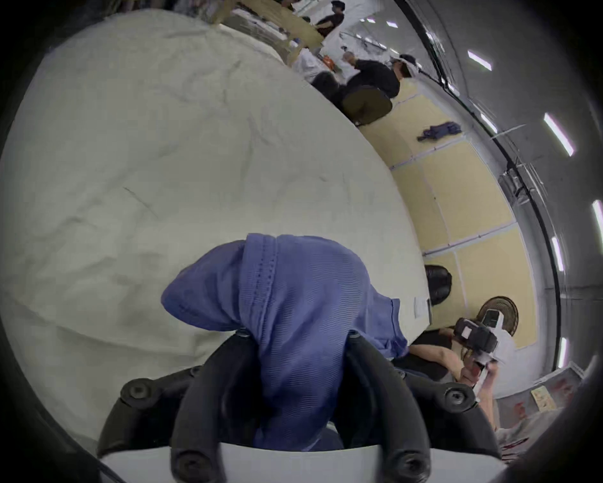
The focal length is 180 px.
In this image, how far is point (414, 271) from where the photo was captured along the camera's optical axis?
0.794m

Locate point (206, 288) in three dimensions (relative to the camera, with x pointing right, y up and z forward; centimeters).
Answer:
(-5.5, -2.7, 9.4)

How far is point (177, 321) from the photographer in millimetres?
135

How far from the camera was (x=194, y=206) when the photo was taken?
0.595 feet

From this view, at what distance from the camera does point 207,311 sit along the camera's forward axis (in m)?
0.092

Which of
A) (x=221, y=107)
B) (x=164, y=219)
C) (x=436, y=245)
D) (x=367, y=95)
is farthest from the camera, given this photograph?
(x=436, y=245)

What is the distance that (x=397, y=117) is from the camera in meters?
1.784

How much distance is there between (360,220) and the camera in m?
0.478

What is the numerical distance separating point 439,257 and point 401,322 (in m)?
1.166

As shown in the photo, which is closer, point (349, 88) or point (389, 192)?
point (389, 192)

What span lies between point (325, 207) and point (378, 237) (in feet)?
0.848

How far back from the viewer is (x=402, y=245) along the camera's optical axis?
743mm

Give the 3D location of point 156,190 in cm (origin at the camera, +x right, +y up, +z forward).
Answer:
(-15.7, 5.5, 15.2)

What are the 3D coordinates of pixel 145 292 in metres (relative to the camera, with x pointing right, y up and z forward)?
(-0.142, -0.046, 0.122)

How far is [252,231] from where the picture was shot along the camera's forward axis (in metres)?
0.230

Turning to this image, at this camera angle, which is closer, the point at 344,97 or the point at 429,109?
the point at 344,97

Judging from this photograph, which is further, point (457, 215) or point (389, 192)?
point (457, 215)

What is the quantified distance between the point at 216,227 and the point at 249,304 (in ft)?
0.452

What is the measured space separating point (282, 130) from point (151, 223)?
1.065ft

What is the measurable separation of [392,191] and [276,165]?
0.920 m

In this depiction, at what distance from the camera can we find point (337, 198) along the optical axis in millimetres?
419

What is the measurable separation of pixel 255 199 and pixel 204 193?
7.4 cm

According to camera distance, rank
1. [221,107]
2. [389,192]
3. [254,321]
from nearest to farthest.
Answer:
1. [254,321]
2. [221,107]
3. [389,192]
